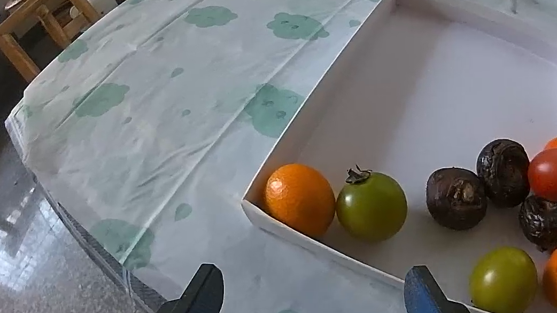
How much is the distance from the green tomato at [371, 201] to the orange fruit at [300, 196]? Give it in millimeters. 34
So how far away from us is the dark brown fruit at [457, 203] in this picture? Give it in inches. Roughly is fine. 6
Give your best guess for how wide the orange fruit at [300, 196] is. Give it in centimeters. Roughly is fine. 4
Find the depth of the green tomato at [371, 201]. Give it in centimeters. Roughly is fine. 15
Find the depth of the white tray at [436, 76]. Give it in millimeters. 244
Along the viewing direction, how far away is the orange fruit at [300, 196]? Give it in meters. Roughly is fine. 0.16
